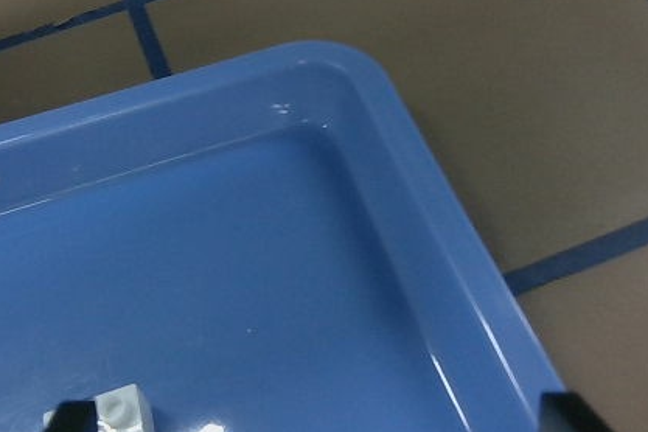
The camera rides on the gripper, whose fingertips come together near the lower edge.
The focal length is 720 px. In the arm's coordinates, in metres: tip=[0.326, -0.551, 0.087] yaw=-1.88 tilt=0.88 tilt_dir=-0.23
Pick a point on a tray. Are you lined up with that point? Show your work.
Tray: pixel (227, 230)
Going straight down, the gripper lands: below the image
Error right in the image ~ -0.034 m
Error up in the image ~ 0.115 m
Image right, in the arm's axes = (cos(yaw), sin(yaw)) = (cos(-1.88), sin(-1.88)) = (-0.304, -0.953)
Image up, in the arm's axes = (-sin(yaw), cos(yaw)) = (0.953, -0.304)
Move = error right * image right + error up * image up = -0.034 * (-0.304, -0.953) + 0.115 * (0.953, -0.304) = (0.120, -0.003) m
Target = tip + move = (0.326, -0.551) + (0.120, -0.003) = (0.446, -0.554) m
Distance to move = sqrt(0.120**2 + (-0.003)**2) = 0.120 m
Lined up (within 0.02 m)? 0.120 >= 0.02, so no
